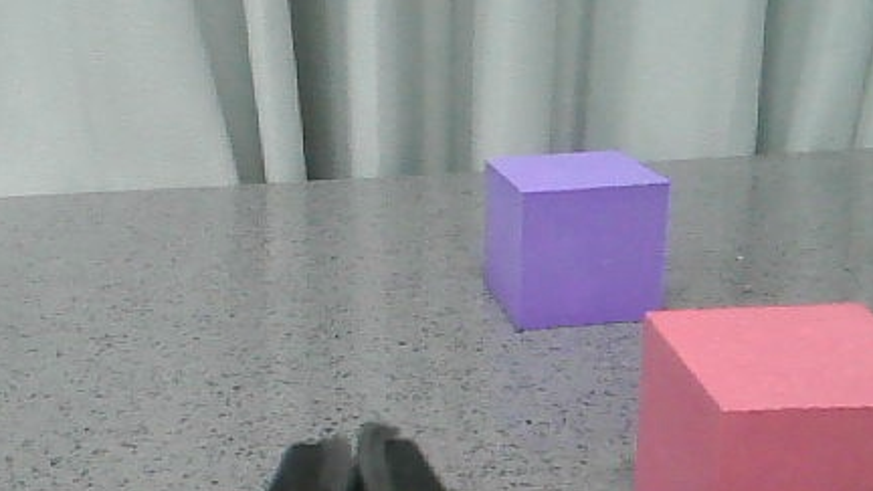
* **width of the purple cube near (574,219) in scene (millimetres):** 78
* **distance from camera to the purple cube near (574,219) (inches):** 15.6
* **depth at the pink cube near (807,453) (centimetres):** 22.3
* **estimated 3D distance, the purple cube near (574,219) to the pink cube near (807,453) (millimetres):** 185
